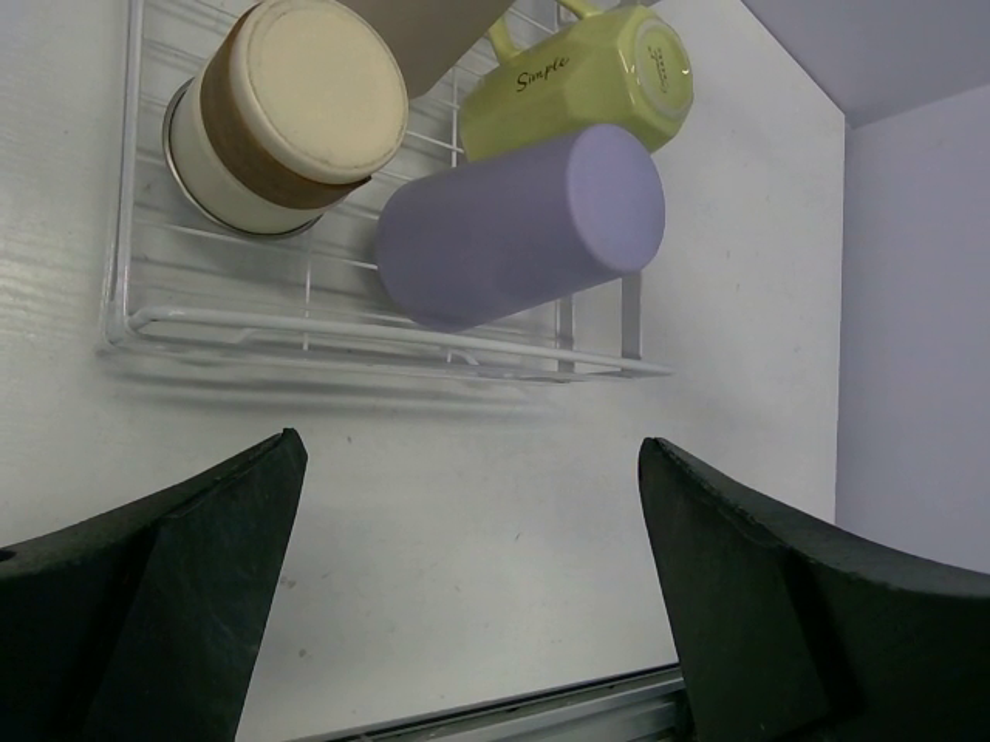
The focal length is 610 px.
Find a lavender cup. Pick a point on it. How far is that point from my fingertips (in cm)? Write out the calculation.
Where the fingertips would meet: at (468, 447), depth ≈ 14.9 cm
Lavender cup: at (518, 224), depth ≈ 24.4 cm
Forward = object depth − fingertip depth = 24.4 − 14.9 = 9.5 cm
Right of the fingertips ≈ 1.6 cm
Down from the fingertips ≈ -7.8 cm
Distance = √(forward² + right² + down²) = √(9.5² + 1.6² + (-7.8)²) = 12.4 cm
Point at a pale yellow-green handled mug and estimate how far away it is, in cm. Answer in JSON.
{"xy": [596, 68], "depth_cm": 28.0}
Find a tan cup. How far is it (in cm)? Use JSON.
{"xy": [302, 101], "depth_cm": 20.5}
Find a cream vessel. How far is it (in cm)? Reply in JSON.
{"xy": [217, 178], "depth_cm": 23.5}
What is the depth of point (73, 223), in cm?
27.0
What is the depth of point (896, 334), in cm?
79.2
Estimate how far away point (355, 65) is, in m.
0.217
